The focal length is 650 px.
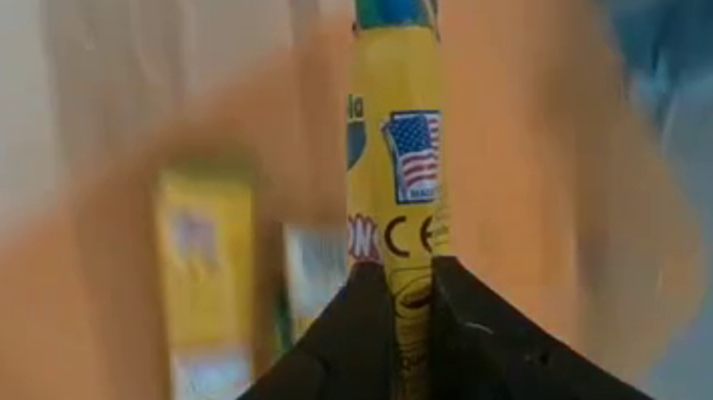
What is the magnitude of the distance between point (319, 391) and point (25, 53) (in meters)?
0.196

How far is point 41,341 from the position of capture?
0.727 feet

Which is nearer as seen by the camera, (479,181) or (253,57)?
(253,57)

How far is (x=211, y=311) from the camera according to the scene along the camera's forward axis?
0.225 meters

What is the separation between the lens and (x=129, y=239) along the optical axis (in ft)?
0.764

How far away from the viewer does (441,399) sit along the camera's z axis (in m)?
0.087

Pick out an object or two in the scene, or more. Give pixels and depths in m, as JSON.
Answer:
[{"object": "thin yellow stick", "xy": [395, 149], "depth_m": 0.093}, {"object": "packs", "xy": [207, 287], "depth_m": 0.225}]

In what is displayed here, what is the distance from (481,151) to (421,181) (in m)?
0.203

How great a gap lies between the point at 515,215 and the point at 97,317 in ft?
0.602

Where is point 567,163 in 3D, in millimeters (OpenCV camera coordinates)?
(102, -18, 314)

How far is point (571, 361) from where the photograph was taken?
7.0 centimetres

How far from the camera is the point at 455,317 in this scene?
8.2 cm

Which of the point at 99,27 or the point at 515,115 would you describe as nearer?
the point at 99,27

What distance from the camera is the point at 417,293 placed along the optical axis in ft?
0.314

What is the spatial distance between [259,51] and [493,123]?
112 millimetres

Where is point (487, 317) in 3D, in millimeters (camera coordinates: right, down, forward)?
(16, 15, 82)

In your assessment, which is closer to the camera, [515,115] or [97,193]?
[97,193]

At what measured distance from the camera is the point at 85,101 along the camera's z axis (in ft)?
0.732
